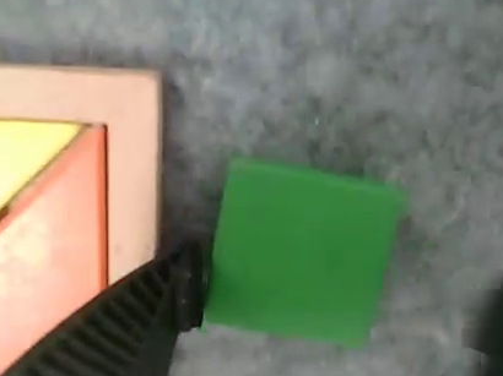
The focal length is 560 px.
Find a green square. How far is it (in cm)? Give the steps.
Location: (303, 252)
Endpoints: (215, 240), (385, 265)
Apparent size = √((385 - 215)² + (265 - 240)²) = 172 px
Physical size ≈ 3.6 cm
Distance = focal length × physical size / apparent size = 560 × 3.6 / 172 = 11.7 cm
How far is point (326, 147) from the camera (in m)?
0.126
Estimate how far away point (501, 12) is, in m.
0.119
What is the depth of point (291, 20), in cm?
12.0
